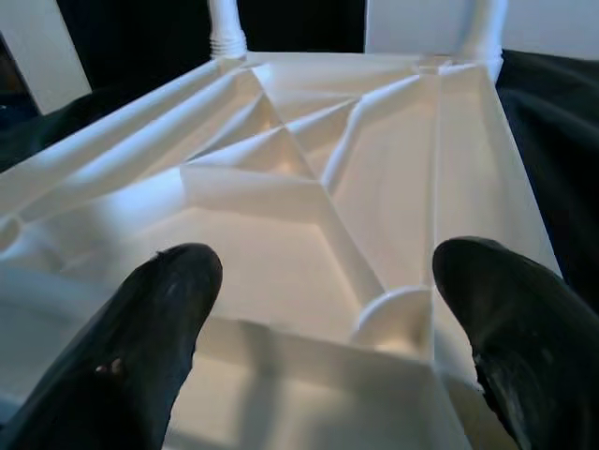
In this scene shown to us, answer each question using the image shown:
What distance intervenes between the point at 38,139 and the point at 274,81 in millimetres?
242

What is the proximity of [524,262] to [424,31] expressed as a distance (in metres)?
0.49

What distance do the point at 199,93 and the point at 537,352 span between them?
369 millimetres

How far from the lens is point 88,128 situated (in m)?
0.28

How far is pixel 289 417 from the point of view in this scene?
14.2 cm

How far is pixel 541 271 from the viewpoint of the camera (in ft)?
0.23

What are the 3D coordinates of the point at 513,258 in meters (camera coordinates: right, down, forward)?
(0.045, 0.008, 0.078)

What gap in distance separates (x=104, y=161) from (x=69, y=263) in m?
0.08

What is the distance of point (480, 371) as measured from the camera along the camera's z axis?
78mm

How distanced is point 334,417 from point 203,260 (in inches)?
3.37

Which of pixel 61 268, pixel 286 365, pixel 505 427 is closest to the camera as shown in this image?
pixel 505 427

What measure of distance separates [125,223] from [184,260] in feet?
0.54

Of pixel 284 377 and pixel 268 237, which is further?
pixel 268 237

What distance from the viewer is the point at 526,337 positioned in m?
0.07

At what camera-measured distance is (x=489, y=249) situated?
8.4 centimetres

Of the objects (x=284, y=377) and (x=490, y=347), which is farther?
(x=284, y=377)

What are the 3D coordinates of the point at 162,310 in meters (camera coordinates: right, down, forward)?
(-0.026, 0.017, 0.071)

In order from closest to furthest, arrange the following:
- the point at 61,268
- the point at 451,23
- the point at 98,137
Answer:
the point at 61,268
the point at 98,137
the point at 451,23

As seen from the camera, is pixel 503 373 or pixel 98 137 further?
pixel 98 137

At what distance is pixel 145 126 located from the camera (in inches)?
12.06

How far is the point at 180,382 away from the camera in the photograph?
0.08 meters

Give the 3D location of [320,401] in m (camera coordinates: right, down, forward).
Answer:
(0.008, 0.069, 0.144)

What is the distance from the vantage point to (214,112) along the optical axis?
1.261 ft
